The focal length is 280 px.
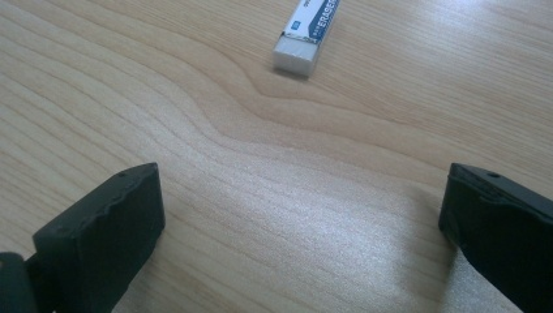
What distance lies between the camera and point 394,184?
0.103 metres

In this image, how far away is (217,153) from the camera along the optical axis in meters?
0.109

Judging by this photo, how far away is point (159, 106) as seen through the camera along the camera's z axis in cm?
11.9

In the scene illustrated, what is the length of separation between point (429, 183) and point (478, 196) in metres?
0.035

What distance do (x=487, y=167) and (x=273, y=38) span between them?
106mm

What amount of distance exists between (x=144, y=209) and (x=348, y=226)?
0.064m

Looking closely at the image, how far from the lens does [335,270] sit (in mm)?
90

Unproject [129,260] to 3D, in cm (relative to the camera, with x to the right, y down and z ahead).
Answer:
(-3.5, 2.5, 6.8)

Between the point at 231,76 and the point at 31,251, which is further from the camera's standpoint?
the point at 231,76

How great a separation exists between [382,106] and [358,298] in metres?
0.074

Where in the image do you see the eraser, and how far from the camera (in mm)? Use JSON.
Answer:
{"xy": [308, 33], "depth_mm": 122}

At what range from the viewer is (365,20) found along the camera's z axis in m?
0.142

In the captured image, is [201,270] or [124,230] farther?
[201,270]

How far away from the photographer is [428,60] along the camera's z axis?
0.425 ft

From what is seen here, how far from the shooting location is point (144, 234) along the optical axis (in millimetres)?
74

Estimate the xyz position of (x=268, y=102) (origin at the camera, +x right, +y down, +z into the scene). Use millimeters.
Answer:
(-3, -23, 119)

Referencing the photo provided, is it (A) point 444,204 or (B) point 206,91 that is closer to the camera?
(A) point 444,204

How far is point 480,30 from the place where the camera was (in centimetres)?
13.9
